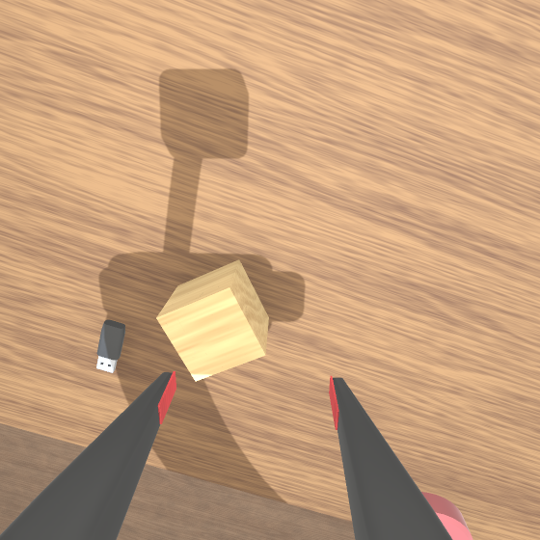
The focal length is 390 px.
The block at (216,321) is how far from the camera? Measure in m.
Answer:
0.212 m
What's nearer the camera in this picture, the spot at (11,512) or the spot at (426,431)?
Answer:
the spot at (426,431)
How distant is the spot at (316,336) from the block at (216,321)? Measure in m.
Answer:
0.082 m
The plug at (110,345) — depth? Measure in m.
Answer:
0.265 m
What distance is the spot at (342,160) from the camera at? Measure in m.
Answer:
0.224 m
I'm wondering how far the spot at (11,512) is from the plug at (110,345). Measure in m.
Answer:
1.959 m
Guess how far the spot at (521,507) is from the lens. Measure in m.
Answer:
0.313 m
